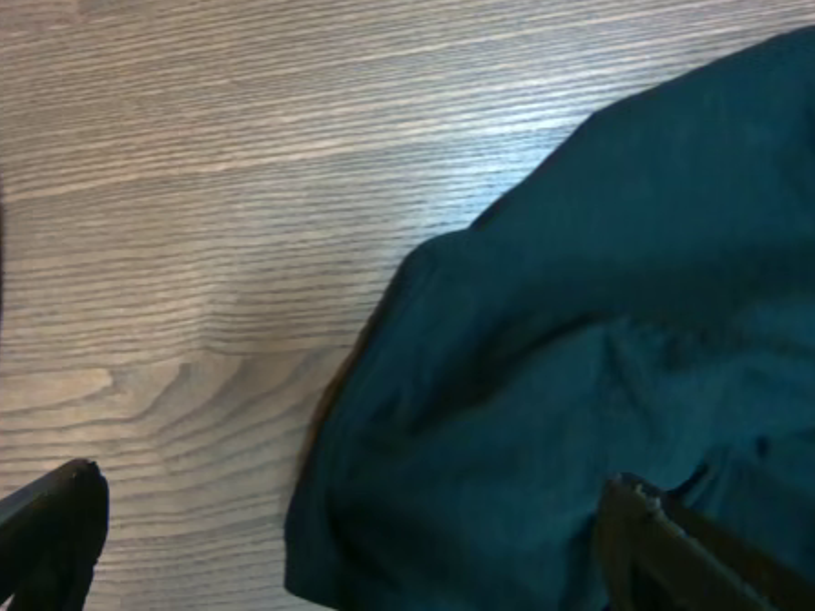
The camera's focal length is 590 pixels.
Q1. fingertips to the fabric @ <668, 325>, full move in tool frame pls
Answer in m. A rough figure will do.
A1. You'd move 0.14 meters to the right, 0.06 meters down and 0.15 meters forward.

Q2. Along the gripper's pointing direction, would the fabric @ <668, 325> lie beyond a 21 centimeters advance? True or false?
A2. false

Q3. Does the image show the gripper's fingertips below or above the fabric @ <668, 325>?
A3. In the image, the gripper's fingertips are below the fabric @ <668, 325>.

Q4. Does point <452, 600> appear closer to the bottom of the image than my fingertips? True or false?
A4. True.

